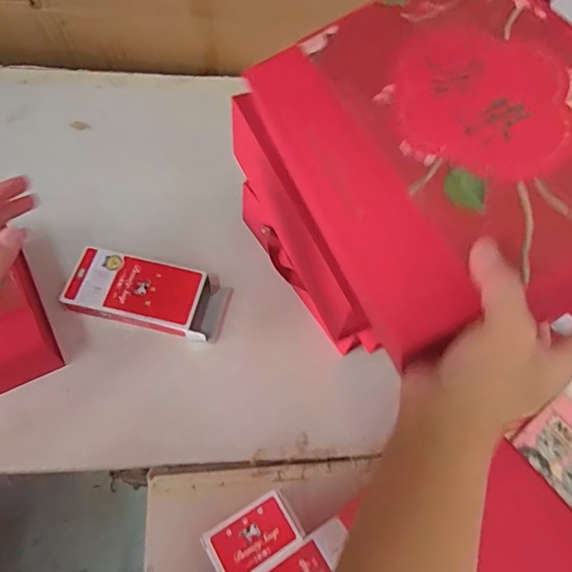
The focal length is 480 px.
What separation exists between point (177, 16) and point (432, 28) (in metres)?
0.608

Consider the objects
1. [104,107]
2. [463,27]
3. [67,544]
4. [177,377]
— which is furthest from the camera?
[67,544]

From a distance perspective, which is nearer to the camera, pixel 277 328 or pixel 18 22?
pixel 277 328

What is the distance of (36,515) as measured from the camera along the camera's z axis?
1152 mm

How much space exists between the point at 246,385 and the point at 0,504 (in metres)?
0.909

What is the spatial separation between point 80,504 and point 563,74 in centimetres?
131.0

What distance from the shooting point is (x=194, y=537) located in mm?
535

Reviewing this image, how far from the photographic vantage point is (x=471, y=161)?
0.985 feet

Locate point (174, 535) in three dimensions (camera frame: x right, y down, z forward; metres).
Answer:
(-0.125, 0.280, 0.534)

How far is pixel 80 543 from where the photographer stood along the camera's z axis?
3.745ft

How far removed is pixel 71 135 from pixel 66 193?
11.4cm

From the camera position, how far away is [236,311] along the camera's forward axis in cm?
67.1

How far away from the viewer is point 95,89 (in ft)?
2.759

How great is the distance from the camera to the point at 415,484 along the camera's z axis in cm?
22.3

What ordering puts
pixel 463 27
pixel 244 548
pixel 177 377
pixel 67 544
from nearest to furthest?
pixel 463 27
pixel 244 548
pixel 177 377
pixel 67 544

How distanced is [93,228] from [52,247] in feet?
0.214

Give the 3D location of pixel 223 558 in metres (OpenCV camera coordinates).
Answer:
(-0.063, 0.271, 0.474)

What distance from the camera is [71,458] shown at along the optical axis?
1.794ft

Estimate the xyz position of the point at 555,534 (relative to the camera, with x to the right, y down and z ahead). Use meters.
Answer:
(0.286, 0.264, 0.506)

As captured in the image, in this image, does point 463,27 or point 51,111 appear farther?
point 51,111

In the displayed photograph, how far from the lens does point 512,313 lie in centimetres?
23.7

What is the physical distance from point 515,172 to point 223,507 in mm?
468

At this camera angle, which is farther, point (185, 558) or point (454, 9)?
point (185, 558)
